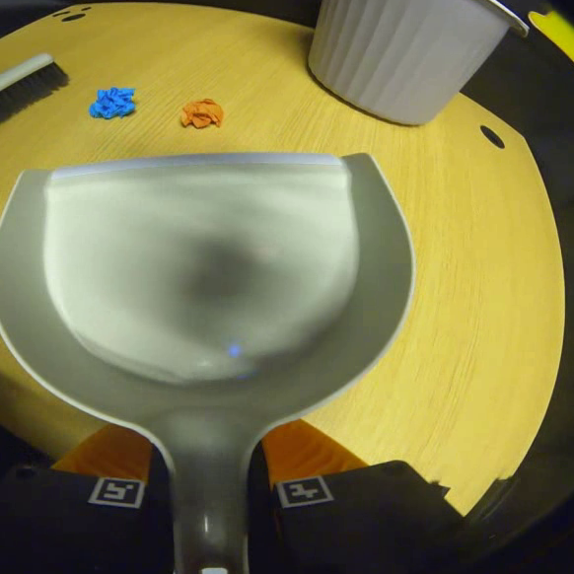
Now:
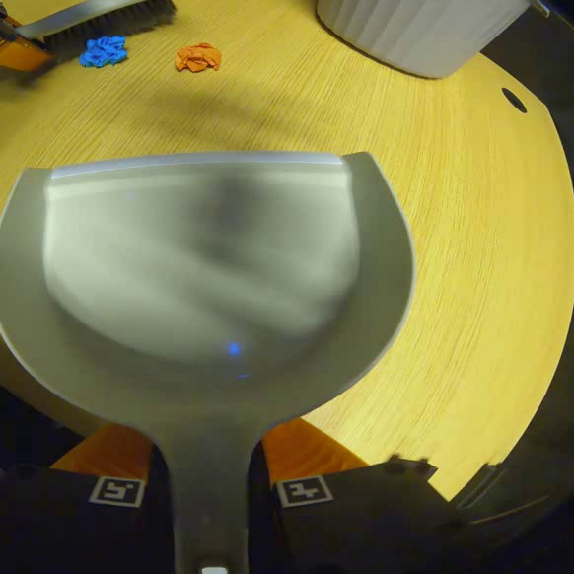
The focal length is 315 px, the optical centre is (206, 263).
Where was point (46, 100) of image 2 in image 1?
[58, 147]
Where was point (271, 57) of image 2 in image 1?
[269, 114]
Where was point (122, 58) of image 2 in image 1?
[130, 111]
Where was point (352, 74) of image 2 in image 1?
[342, 128]
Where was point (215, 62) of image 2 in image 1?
[218, 118]
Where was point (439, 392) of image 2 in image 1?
[441, 418]
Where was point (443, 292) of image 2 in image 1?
[437, 326]
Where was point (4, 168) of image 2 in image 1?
hidden
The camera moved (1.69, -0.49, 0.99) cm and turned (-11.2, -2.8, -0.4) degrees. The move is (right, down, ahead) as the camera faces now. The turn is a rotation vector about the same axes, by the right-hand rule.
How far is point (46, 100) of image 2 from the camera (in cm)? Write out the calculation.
Match in image 1: (58, 147)
Lens distortion: too large to triangulate
Depth ≈ 22.8 cm
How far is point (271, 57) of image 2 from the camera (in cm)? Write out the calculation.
Match in image 1: (269, 114)
Lens distortion: too large to triangulate
Depth ≈ 23.1 cm
